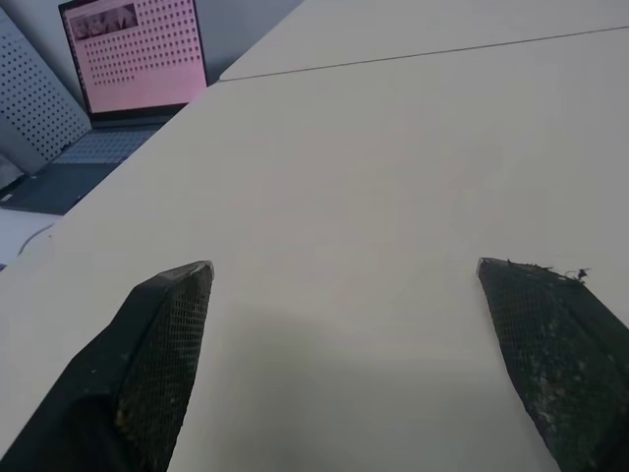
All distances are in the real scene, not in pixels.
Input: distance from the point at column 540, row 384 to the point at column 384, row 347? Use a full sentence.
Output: distance from the point at column 540, row 384 to the point at column 384, row 347 is roughly 3.7 cm
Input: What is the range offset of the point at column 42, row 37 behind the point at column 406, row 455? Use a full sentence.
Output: Subtracting the depth of the point at column 406, row 455 from that of the point at column 42, row 37 gives 77.2 cm.
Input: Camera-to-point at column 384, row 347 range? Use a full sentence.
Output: The point at column 384, row 347 sits 10.1 cm from the camera.
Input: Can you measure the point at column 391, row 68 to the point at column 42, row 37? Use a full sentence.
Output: The point at column 42, row 37 lies at a distance from the point at column 391, row 68 of about 96.3 cm.
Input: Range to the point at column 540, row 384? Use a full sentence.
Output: The scene depth at the point at column 540, row 384 is 7.4 cm.
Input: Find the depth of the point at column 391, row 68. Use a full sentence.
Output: The picture puts the point at column 391, row 68 at a depth of 23.3 cm.
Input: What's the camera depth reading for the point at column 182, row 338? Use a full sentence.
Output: Seen from the camera, the point at column 182, row 338 lies at a depth of 7.9 cm.
